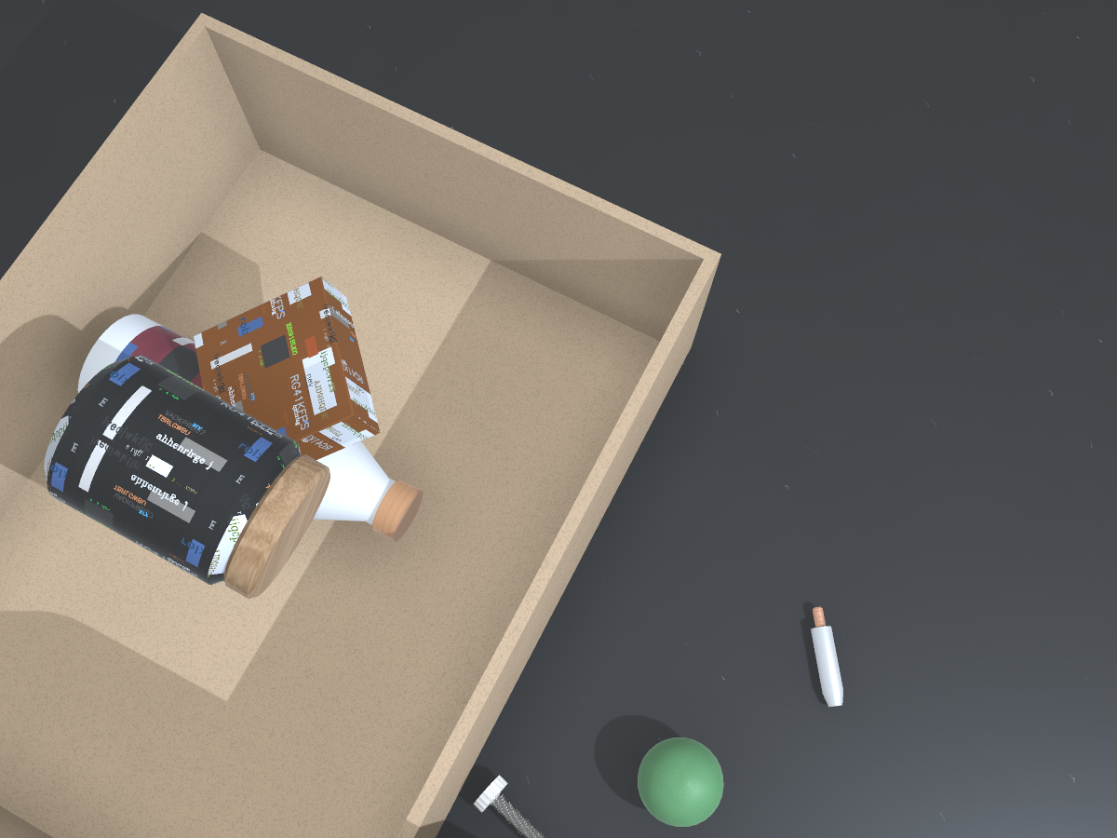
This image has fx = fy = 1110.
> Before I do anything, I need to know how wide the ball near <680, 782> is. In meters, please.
About 0.041 m.
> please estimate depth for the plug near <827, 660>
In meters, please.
About 0.588 m.
